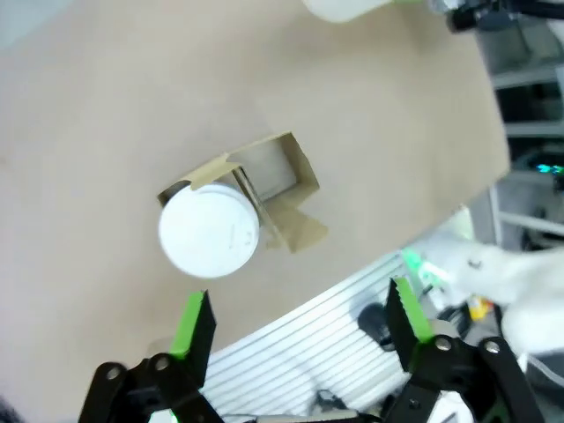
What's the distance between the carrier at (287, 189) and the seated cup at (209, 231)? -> Just about 213 millimetres.
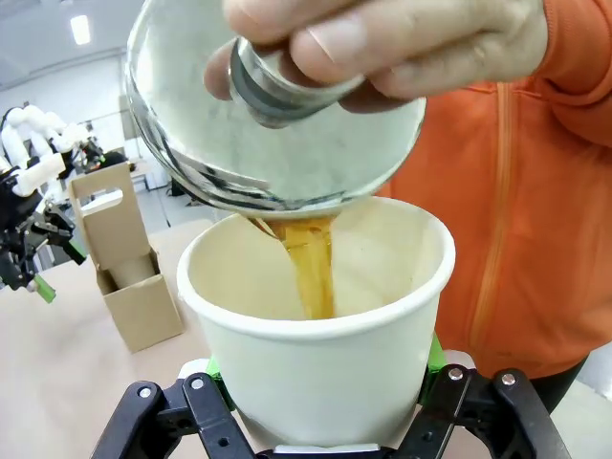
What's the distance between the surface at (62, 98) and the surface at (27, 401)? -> Just about 5994 millimetres.
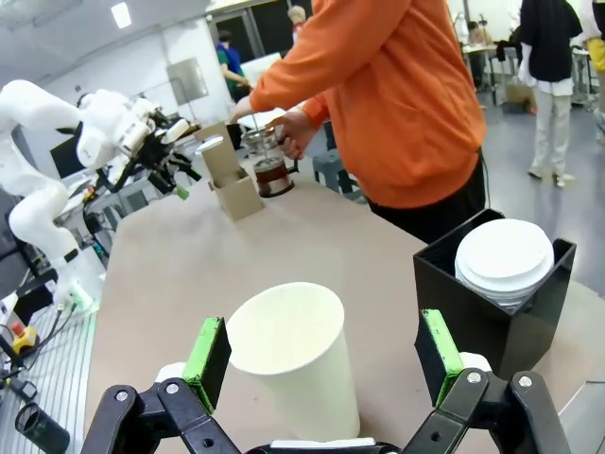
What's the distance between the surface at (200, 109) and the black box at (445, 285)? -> Just about 6411 millimetres.
